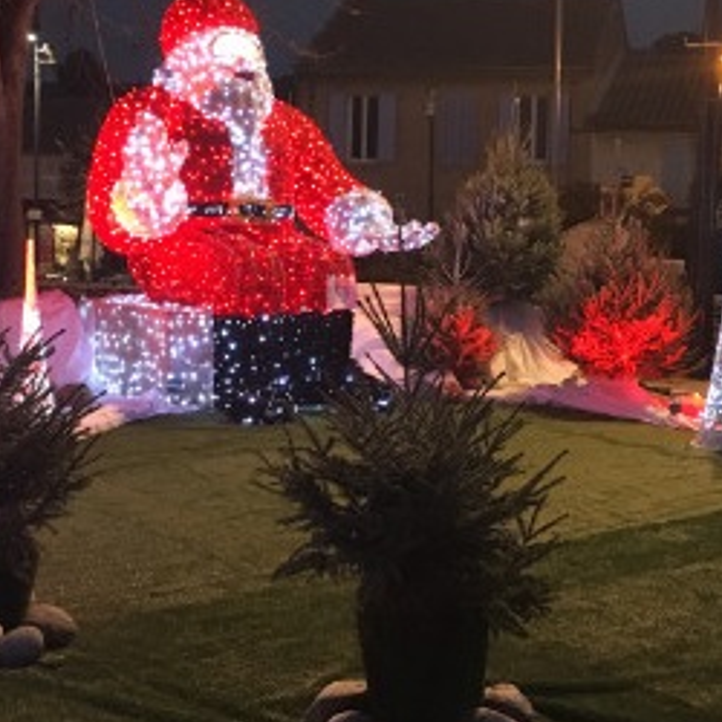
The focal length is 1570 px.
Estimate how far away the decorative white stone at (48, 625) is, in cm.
710.2
